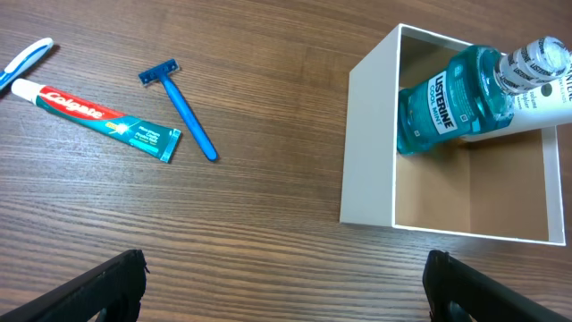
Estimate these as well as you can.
In image coordinates, is the Colgate toothpaste at pixel x=94, y=113 located right or left of the blue razor at pixel x=183, y=106? Format: JSON
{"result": "left"}
If you had to move the toothbrush at pixel x=25, y=61 by hand to line it up with the gripper, which sideways direction in the image would you move it? Format: JSON
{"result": "right"}
The toothbrush at pixel x=25, y=61 is the goal: which vertical direction on screen gets the Colgate toothpaste at pixel x=94, y=113 there? Format: JSON
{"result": "up"}
